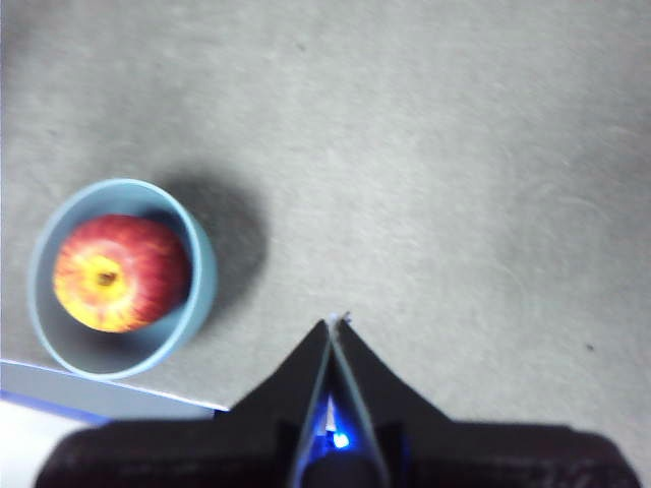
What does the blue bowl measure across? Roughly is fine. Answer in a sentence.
The blue bowl has a width of 12 cm.
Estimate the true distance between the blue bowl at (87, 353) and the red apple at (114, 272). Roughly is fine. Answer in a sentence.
The blue bowl at (87, 353) and the red apple at (114, 272) are 6 cm apart.
